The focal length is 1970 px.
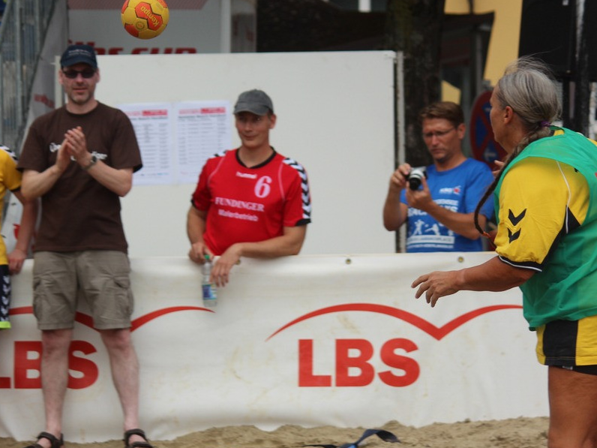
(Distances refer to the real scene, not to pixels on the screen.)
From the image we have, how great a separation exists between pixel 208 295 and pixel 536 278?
15.0ft

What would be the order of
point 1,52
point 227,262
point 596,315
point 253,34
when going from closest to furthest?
point 596,315 < point 227,262 < point 1,52 < point 253,34

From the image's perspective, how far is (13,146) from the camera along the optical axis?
52.7ft

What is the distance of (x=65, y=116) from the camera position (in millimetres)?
11819

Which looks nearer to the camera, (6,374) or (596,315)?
(596,315)

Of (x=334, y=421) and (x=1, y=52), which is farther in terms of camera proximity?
(x=1, y=52)

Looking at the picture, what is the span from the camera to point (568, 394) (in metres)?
7.42

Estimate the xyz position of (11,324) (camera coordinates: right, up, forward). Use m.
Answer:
(-1.78, -0.62, 12.17)

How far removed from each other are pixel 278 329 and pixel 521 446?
1959 mm

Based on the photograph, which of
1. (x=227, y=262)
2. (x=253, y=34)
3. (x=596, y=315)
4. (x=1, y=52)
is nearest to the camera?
(x=596, y=315)

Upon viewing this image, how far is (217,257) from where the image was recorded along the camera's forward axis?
1191 centimetres

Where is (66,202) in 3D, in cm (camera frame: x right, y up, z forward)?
(-136, 12, 1152)

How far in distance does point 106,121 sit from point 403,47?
7504mm

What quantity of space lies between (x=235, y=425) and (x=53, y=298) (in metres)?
1.47

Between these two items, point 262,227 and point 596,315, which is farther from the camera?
point 262,227

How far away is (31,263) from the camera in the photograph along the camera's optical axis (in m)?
12.0

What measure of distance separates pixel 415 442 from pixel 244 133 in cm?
215

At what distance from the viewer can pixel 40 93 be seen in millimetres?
17684

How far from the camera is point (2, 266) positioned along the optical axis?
38.1ft

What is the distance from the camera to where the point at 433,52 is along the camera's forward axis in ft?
62.3

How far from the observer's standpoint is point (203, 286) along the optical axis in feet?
39.3

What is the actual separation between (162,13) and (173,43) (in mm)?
7526

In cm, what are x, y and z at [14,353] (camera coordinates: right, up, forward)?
(-176, -80, 1217)
